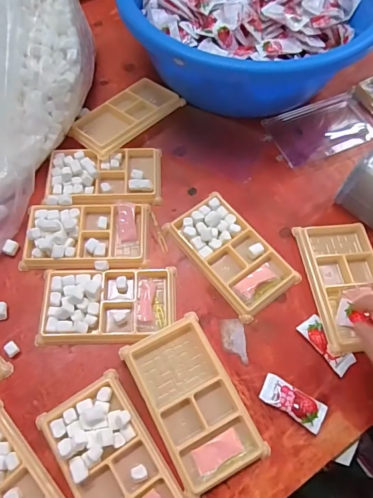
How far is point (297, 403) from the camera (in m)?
0.343
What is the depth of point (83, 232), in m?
0.411
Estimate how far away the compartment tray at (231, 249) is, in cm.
41.0
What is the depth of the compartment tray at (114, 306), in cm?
38.3
